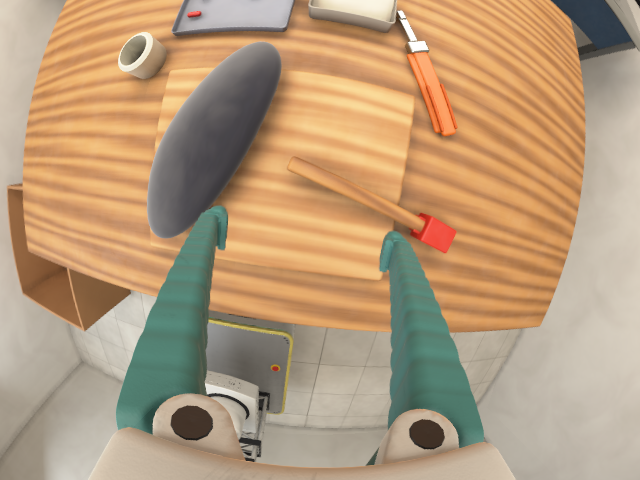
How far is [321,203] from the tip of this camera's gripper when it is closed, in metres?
0.153

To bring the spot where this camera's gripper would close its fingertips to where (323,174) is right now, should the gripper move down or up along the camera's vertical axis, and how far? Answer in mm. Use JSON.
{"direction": "up", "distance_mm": 100}

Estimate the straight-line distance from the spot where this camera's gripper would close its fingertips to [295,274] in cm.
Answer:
21.3

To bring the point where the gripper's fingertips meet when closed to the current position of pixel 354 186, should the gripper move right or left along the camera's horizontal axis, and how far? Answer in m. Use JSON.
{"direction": "right", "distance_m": 0.075}

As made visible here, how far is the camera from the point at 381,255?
291mm

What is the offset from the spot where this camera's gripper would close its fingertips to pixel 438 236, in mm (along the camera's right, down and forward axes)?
(244, -2, 134)

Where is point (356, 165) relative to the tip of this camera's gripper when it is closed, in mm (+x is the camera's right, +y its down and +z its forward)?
(83, -129, 124)

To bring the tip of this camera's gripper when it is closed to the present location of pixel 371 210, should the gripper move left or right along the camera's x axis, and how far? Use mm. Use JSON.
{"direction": "right", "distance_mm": 113}

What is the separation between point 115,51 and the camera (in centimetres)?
33.5

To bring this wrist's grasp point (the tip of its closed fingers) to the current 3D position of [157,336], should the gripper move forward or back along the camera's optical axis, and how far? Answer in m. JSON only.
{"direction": "back", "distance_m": 0.238}

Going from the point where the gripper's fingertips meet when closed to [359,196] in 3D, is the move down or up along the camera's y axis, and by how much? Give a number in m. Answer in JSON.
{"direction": "up", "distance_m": 0.068}

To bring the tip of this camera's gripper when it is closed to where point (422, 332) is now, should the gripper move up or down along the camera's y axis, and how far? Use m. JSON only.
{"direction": "down", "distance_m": 0.045}

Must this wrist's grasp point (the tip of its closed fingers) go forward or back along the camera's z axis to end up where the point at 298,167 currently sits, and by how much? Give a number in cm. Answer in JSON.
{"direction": "forward", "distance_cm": 7.5}

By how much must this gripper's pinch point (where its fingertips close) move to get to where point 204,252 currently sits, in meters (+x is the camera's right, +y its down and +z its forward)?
(-0.056, 0.012, -0.155)

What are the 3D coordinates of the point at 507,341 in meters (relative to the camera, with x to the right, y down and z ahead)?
(1.554, 0.841, 1.521)

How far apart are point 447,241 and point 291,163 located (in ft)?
1.073

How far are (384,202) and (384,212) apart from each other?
0.018m

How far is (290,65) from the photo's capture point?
0.392 metres

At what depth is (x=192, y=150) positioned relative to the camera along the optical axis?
0.339 meters
